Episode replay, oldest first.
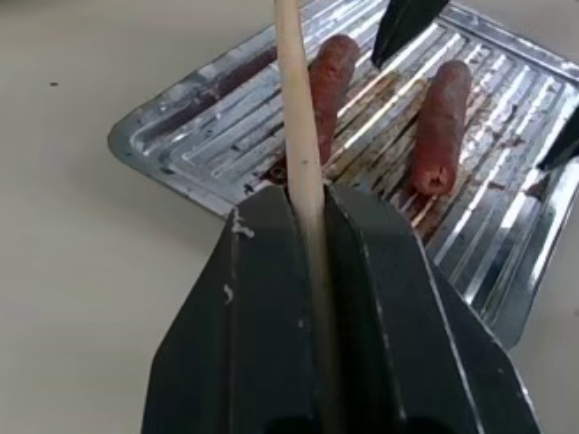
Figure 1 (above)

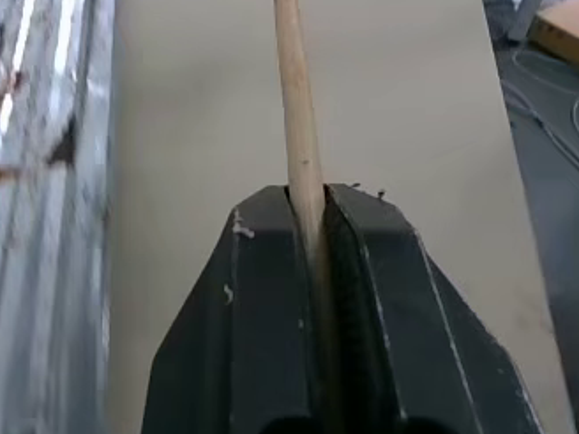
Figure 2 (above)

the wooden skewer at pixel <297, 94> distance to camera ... 4.8 in
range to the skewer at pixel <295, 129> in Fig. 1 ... 4.1 in
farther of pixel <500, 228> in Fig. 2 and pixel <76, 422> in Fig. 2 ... Pixel <500, 228> in Fig. 2
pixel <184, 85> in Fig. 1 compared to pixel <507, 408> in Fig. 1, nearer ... Pixel <507, 408> in Fig. 1
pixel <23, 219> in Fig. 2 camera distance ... 6.5 in
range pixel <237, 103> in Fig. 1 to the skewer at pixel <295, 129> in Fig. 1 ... 6.4 in
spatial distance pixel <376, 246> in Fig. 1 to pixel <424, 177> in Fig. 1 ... 7.0 in
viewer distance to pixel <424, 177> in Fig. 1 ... 9.8 in
